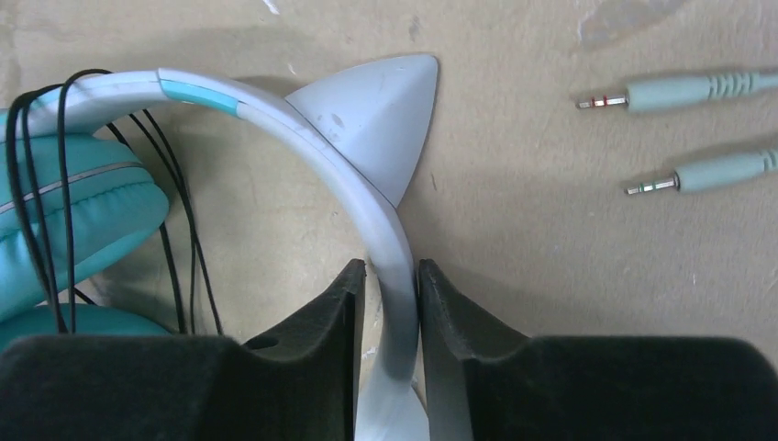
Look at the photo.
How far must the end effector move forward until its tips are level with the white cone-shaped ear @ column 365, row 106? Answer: Around 3.1 cm forward.
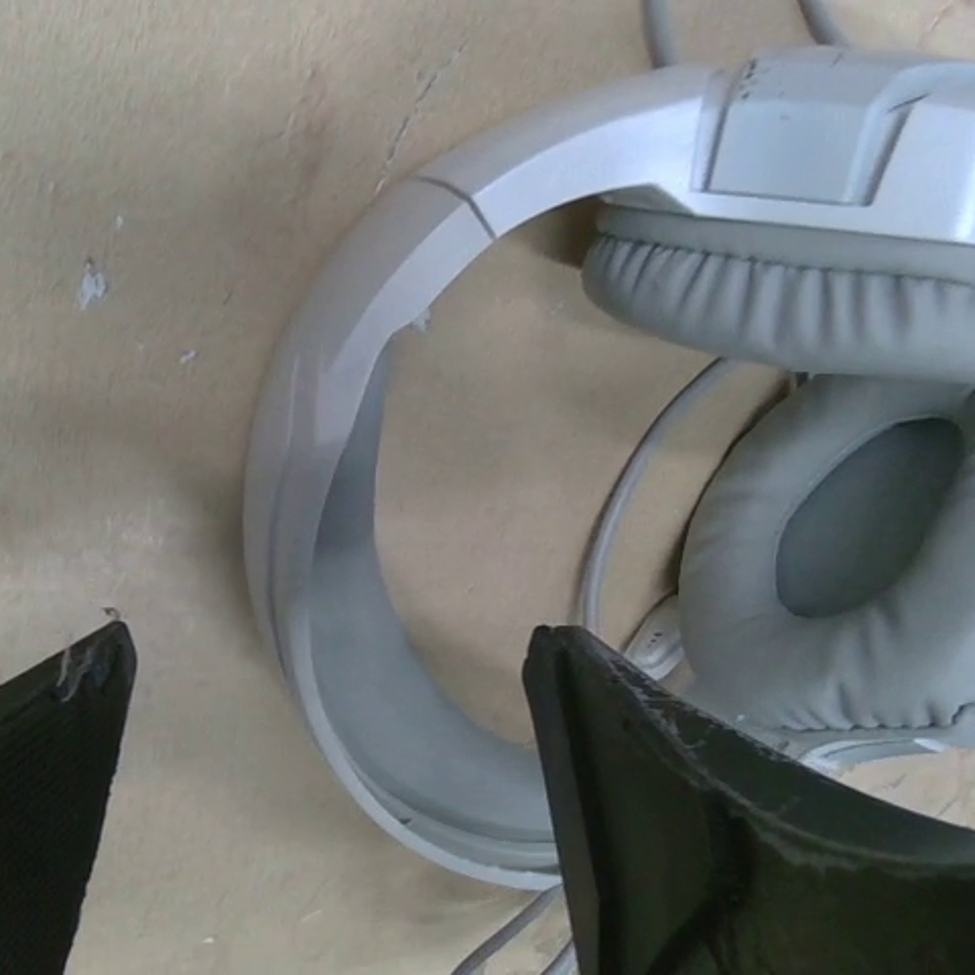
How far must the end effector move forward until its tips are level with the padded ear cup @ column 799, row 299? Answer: Around 4.0 cm forward.
